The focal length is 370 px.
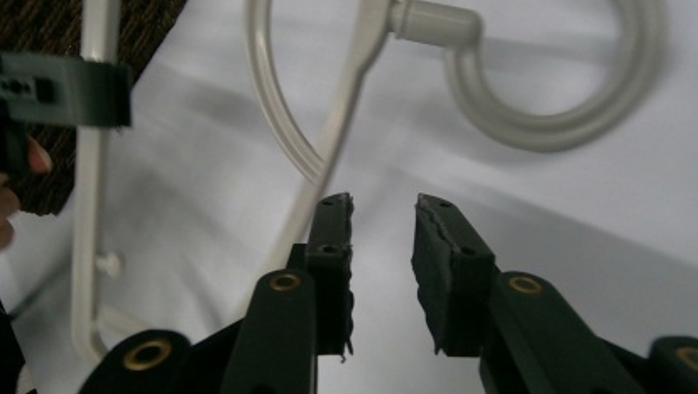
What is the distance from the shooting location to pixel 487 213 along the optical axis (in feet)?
0.43

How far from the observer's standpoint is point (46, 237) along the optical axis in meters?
0.31

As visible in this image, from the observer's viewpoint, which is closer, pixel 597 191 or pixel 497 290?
pixel 497 290

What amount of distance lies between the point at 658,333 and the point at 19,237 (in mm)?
452

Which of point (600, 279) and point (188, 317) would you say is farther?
point (188, 317)

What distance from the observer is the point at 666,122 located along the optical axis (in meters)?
0.11

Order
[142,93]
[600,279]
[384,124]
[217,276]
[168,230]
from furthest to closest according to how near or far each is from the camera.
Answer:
[142,93] > [168,230] > [217,276] > [384,124] > [600,279]

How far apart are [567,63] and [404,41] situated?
71 mm

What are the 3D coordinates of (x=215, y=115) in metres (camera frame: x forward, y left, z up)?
(0.235, 0.086, 0.052)

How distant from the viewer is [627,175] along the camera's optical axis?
11.2 centimetres

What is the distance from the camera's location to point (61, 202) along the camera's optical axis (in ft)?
1.00

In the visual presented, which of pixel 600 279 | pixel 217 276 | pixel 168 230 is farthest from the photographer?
pixel 168 230

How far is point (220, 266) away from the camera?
192 mm

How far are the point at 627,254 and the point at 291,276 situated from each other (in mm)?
99

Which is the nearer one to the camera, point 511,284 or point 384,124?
point 511,284

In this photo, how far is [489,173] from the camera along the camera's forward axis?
0.13 m

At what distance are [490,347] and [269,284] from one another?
4.3cm

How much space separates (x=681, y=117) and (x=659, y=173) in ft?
0.06

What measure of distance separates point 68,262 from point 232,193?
17.4 centimetres

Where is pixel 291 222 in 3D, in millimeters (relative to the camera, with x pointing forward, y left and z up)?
(174, 27, -12)

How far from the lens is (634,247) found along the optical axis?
10.6cm

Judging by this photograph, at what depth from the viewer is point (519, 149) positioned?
0.431 ft

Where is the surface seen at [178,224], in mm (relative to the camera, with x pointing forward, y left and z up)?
(222, 104, -16)
